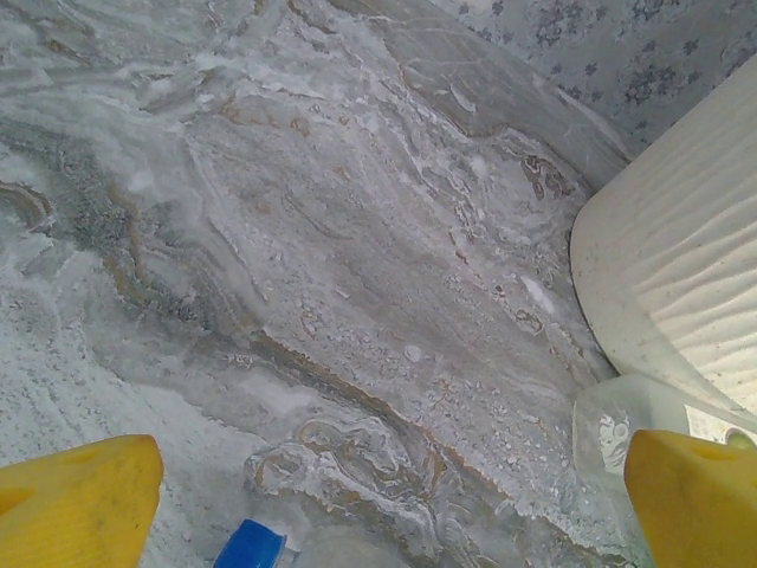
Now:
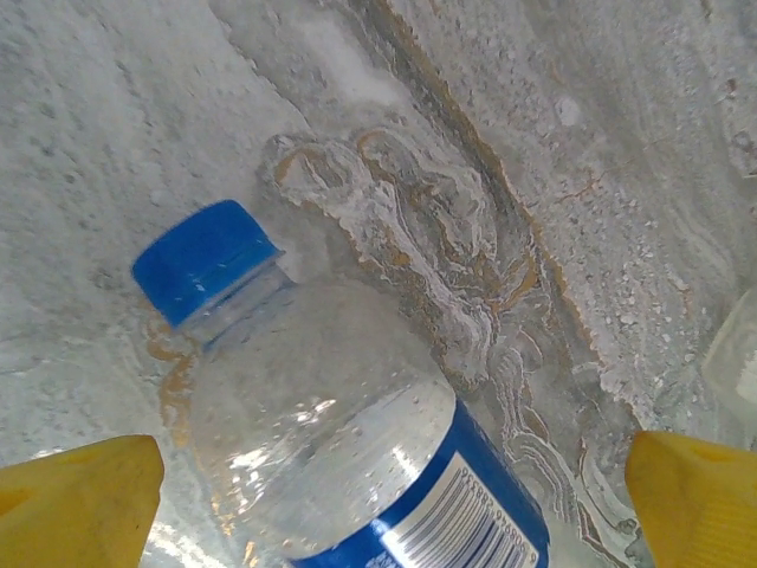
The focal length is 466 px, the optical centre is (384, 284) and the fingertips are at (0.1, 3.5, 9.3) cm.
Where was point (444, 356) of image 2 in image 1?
[408, 548]
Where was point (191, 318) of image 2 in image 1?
out of view
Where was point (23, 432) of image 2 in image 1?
out of view
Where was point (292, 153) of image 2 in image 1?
[262, 463]
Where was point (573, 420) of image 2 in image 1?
[513, 549]
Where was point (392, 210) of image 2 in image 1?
[334, 467]
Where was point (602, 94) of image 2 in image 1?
[428, 332]
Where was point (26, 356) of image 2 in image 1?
out of view
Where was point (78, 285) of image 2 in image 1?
out of view
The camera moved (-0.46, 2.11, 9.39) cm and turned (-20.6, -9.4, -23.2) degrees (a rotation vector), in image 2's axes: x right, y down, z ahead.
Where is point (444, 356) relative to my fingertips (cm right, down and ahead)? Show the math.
Same point in image 1: (408, 548)
Lens distortion: small
Corrected for the turn = (408, 548) rotated by (20.6, 9.4, 23.2) degrees = (414, 366)
Shift in x = 414 - 444 = -30 px
Pixels from centre = 414 - 384 = 30 px
Depth = (focal length × move right - pixels from centre × move ahead) / shift = (466 × (-0.46) - 30 × 9.39) / (-30) = (-214.36 - 281.7) / (-30) = -496.06 / (-30) = 16.5 cm
Right of the camera = (x - centre x) × depth / focal length = (444 - 384) × 16.5 / 466 = 2.1 cm
Down from the camera = (y - centre y) × depth / focal length = (356 - 284) × 16.5 / 466 = 2.5 cm
From the fingertips = (right, down, depth) - fingertips = (2.1, 2.5, 16.5) - (0.1, 3.5, 9.3) = (2.0, -1.0, 7.2) cm
Between the fingers? no
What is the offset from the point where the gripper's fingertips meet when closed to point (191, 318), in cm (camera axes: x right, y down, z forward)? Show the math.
Same point in image 1: out of view, so can't triangulate
Depth by eye ≈ 10.4 cm
Right of the camera = (x - centre x) × depth / focal length = (191 - 384) × 10.4 / 466 = -4.3 cm
Down from the camera = (y - centre y) × depth / focal length = (318 - 284) × 10.4 / 466 = 0.8 cm
From the fingertips = (right, down, depth) - fingertips = (-4.3, 0.8, 10.4) - (0.1, 3.5, 9.3) = (-4.4, -2.7, 1.1) cm
Between the fingers? no
